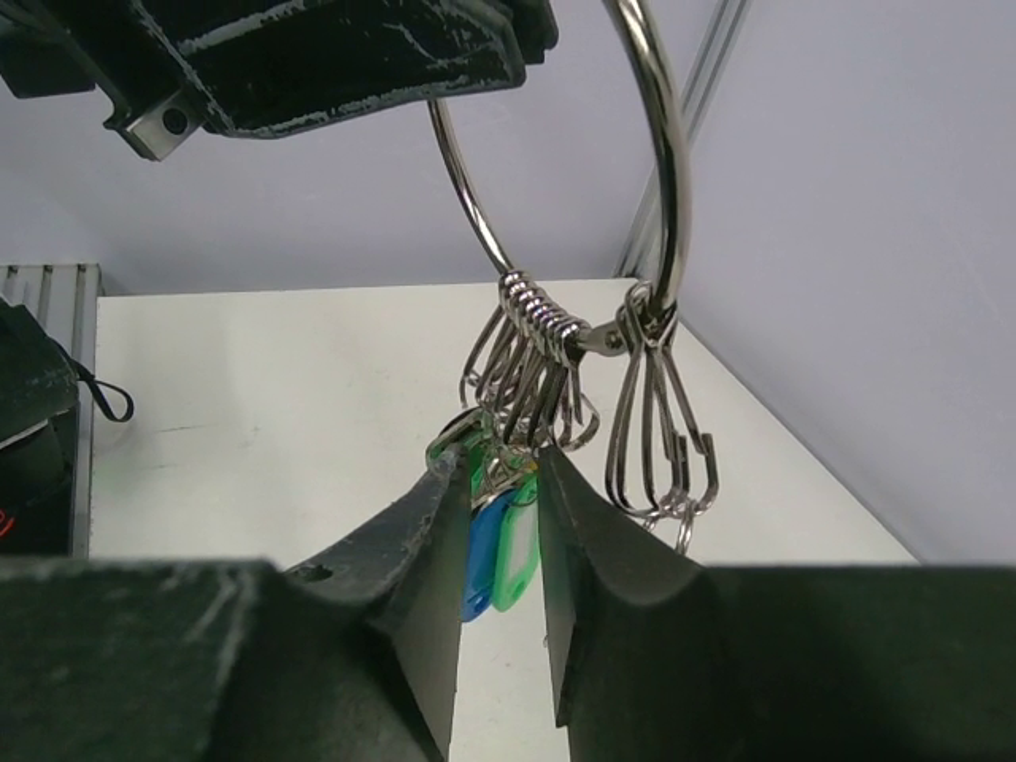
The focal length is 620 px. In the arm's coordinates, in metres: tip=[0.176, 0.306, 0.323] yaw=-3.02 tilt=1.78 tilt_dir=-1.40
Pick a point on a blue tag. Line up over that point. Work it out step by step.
Blue tag: at (484, 531)
Where the gripper would land: below the picture
Offset right in the picture ≈ 0.002 m
Offset up in the picture ≈ 0.006 m
Picture right, in the arm's axes = (cos(yaw), sin(yaw)) = (cos(-3.02), sin(-3.02)) = (-0.993, -0.121)
Picture up, in the arm's axes = (-sin(yaw), cos(yaw)) = (0.121, -0.993)
Move = offset right * picture right + offset up * picture up = 0.002 * (-0.993, -0.121) + 0.006 * (0.121, -0.993) = (-0.001, -0.006) m
Goal = tip + move = (0.176, 0.306) + (-0.001, -0.006) = (0.175, 0.300) m
Distance to move = sqrt((-0.001)^2 + (-0.006)^2) = 0.006 m
Already lined up (within 0.02 m)? 0.006 < 0.02, so yes
